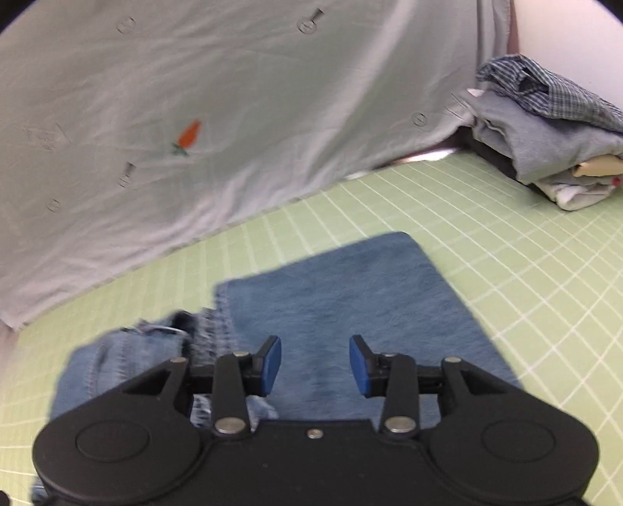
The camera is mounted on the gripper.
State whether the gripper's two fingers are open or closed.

open

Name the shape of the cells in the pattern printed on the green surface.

squares or diamonds

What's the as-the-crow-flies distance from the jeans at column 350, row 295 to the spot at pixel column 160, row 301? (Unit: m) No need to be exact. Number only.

0.28

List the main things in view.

denim garment, stack of folded clothes, green gridded surface, hanging pale cloth, black gripper

